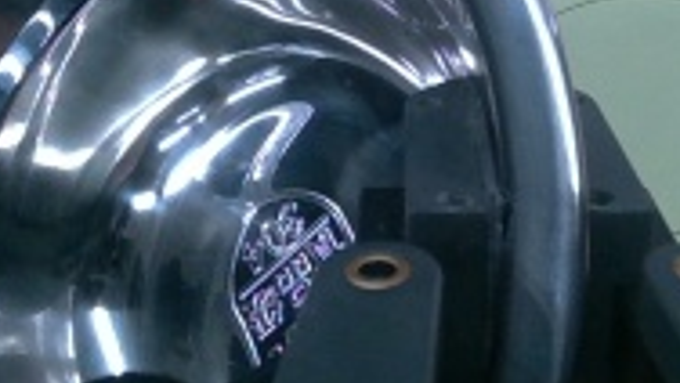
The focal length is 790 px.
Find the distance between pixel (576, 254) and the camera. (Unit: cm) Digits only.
7.1
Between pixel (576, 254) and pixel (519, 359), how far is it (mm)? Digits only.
11
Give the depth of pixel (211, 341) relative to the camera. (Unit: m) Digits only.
0.145
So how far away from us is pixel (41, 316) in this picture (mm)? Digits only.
161
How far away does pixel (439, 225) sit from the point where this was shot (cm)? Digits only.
7.3
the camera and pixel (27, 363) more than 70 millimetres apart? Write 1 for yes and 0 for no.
1
